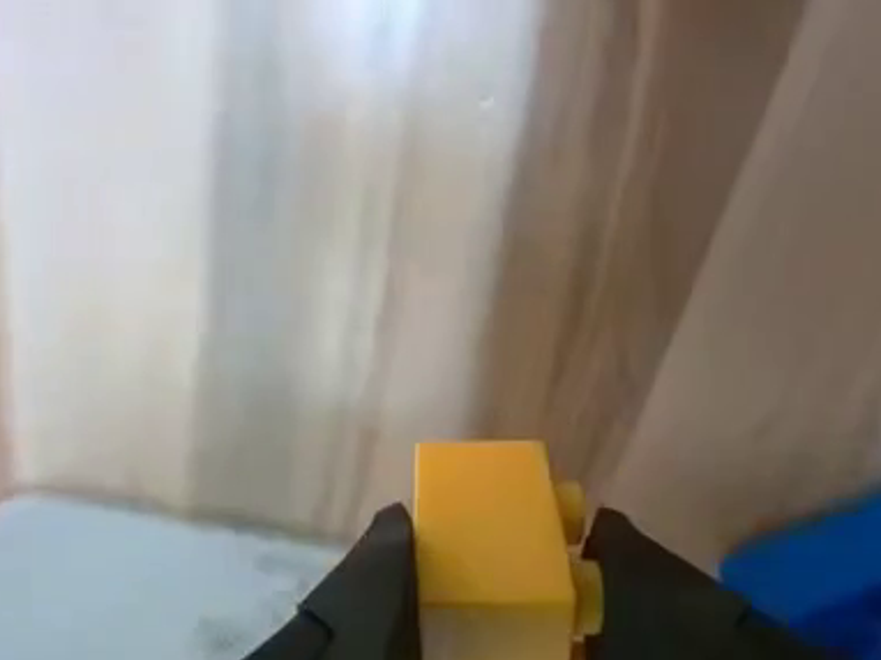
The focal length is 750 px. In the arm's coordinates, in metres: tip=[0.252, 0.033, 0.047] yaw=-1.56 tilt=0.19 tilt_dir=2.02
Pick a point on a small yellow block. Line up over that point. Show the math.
Small yellow block: pixel (494, 568)
Spot straight below the gripper: (495, 552)
Error right in the picture ≈ 0.001 m
Error up in the picture ≈ 0.008 m, ignoring height (the point only appears below the landing spot because of the viewpoint)
Picture right, in the arm's axes = (cos(yaw), sin(yaw)) = (cos(-1.56), sin(-1.56)) = (0.011, -1.000)
Picture up, in the arm's axes = (-sin(yaw), cos(yaw)) = (1.000, 0.011)
Move = error right × picture right + error up × picture up = 0.001 × (0.011, -1.000) + 0.008 × (1.000, 0.011) = (0.008, -0.001) m
Goal = tip + move = (0.252, 0.033) + (0.008, -0.001) = (0.260, 0.032) m
Length of the move = √(0.008² + (-0.001)²) = 0.008 m
Lined up before the move (within 0.02 m)? 0.008 < 0.02, so yes
